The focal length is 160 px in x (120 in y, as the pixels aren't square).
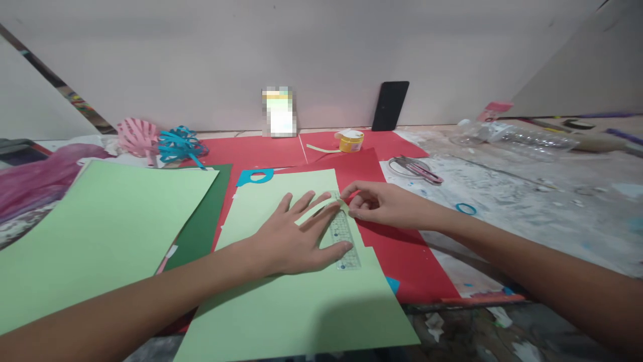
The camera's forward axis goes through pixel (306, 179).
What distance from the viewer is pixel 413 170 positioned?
1.098 feet

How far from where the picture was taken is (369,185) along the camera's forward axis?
217 millimetres

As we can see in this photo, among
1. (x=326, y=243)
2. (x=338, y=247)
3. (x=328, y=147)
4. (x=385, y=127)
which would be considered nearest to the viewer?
(x=338, y=247)

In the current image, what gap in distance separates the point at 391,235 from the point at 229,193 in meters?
0.281

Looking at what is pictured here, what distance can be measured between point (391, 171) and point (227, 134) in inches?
19.11

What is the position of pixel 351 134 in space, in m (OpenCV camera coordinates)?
(0.107, -0.143, 0.379)

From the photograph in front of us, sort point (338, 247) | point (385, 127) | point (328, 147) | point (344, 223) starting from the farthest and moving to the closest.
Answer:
point (385, 127), point (328, 147), point (344, 223), point (338, 247)

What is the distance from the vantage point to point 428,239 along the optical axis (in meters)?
0.223

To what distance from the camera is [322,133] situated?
0.513 m

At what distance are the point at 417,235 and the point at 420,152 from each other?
28.2 cm

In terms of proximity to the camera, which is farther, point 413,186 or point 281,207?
point 413,186

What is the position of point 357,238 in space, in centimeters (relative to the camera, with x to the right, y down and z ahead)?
(7.2, 10.9, 22.4)

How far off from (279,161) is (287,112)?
226 millimetres

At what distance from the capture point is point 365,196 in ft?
0.833

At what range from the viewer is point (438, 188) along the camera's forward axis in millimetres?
303

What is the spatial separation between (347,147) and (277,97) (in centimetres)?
30.3

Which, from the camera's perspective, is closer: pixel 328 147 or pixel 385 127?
pixel 328 147

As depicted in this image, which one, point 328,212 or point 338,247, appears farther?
point 328,212

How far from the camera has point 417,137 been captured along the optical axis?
0.474 metres

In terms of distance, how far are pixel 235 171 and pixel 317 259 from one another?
0.275 metres

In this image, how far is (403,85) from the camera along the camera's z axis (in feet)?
1.389

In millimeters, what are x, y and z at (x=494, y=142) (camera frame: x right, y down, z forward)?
(506, -133, 426)

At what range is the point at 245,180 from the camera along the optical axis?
1.054 feet
